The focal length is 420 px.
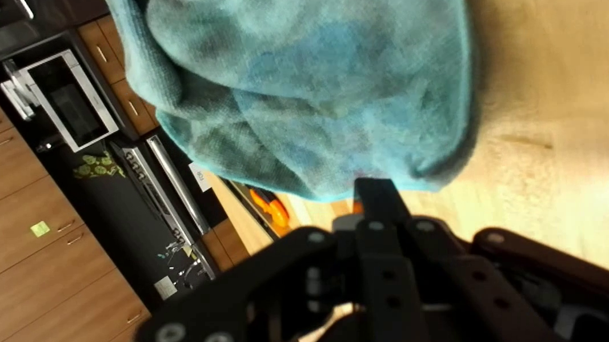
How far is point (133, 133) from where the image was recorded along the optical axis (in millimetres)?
2494

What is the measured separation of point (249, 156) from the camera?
290 millimetres

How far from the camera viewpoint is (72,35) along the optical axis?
2299 millimetres

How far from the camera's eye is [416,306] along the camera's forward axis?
0.09 m

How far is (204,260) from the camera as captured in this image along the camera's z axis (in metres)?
2.79

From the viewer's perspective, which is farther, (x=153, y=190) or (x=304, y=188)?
(x=153, y=190)

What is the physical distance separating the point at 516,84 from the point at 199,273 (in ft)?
10.93

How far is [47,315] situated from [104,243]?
0.54 metres

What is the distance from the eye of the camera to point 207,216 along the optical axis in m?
2.74

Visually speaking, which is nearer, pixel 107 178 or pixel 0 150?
pixel 0 150

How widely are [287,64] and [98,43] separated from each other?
2.55 metres

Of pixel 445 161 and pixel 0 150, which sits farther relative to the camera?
pixel 0 150

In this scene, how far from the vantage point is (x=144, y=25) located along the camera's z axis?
23.2cm

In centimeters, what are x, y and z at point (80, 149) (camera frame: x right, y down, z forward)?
(-137.2, -13.1, 256.0)

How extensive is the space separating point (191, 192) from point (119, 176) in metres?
0.67

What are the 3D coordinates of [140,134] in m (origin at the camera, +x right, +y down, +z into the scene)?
(-0.987, -0.221, 2.515)

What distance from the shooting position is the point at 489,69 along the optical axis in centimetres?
15.1
